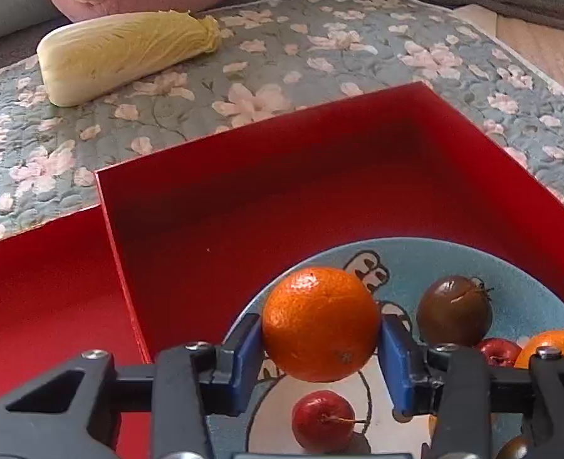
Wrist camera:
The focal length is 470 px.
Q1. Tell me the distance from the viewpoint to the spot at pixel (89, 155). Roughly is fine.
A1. 38cm

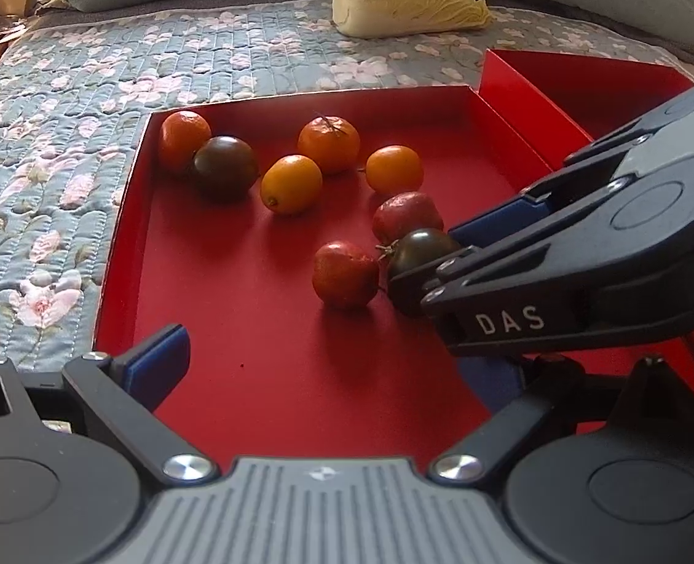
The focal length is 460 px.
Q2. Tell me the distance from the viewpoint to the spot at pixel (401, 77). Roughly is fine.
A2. 40cm

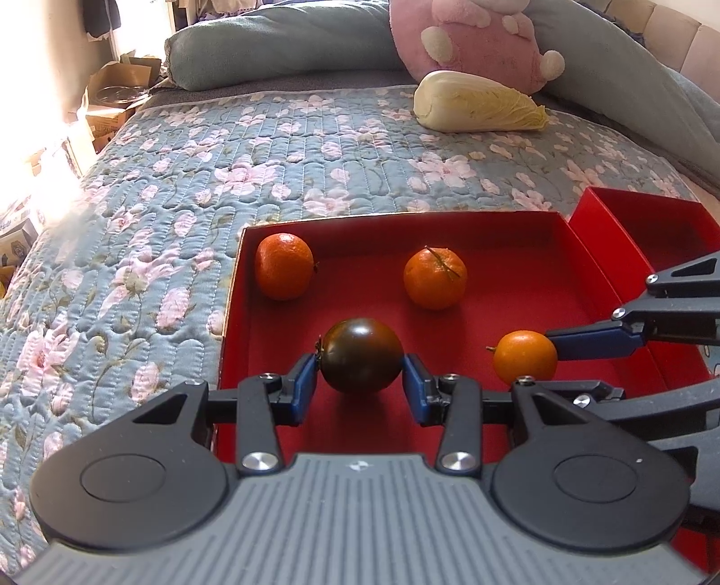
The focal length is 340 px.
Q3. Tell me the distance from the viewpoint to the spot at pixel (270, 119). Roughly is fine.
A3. 41cm

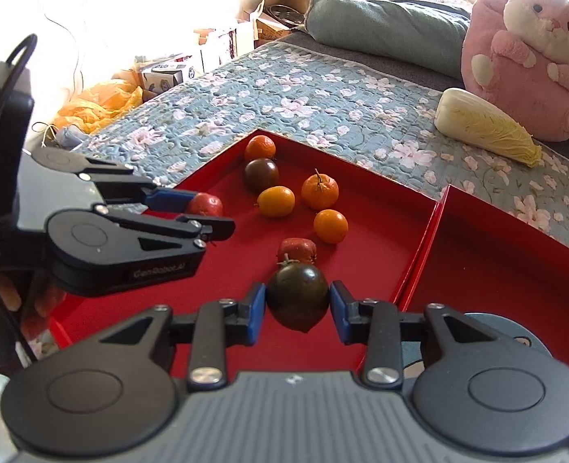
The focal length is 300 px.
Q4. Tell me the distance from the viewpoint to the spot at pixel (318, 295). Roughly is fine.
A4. 14cm

